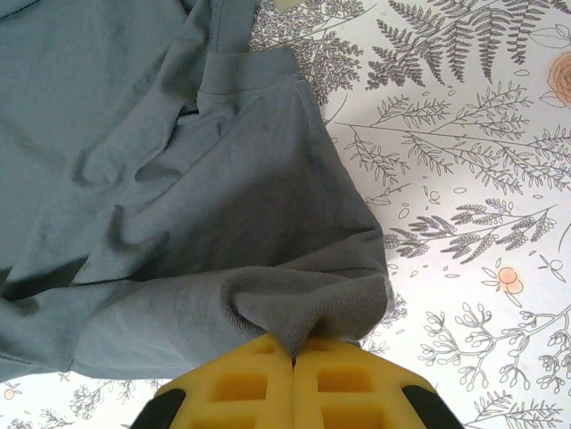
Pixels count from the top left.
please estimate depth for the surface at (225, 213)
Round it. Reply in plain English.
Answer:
It's about 0.25 m away.
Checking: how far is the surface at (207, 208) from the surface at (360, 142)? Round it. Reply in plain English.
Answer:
Roughly 0.12 m.
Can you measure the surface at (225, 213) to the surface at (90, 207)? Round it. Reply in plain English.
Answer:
Estimated: 0.11 m.
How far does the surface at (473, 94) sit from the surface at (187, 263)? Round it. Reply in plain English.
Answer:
About 0.23 m apart.
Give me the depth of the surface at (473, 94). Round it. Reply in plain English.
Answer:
Roughly 0.24 m.
